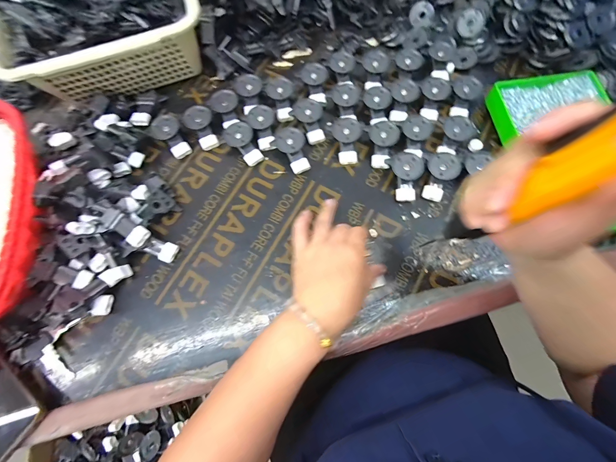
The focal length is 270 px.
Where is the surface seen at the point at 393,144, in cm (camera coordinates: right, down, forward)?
(12.7, -12.8, 40.7)

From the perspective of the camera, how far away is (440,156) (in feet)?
1.296

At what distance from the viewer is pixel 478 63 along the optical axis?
46.8 centimetres

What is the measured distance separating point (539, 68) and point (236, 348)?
628mm

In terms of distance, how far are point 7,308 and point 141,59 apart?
1.244 feet

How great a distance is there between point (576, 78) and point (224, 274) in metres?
0.592

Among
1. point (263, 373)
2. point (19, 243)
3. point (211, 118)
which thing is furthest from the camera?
point (211, 118)

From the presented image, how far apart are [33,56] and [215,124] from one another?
24.8 centimetres

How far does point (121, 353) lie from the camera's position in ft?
1.156

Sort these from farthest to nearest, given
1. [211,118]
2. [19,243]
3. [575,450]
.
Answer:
[211,118] > [19,243] > [575,450]

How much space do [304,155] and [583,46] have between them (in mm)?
442

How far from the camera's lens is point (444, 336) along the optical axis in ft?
1.547

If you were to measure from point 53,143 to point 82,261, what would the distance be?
17.3 centimetres

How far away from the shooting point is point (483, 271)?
0.370 metres

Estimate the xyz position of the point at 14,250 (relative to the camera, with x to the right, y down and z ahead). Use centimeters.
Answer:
(-34.0, 2.2, 31.8)

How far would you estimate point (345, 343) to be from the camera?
347 millimetres

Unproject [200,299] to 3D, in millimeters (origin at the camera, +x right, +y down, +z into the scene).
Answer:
(-146, 93, 371)

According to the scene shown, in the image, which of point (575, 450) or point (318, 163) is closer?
point (575, 450)

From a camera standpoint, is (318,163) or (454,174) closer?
(454,174)

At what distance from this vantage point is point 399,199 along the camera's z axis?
1.317 ft

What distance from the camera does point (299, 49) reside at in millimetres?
503

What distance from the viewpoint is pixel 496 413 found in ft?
0.751
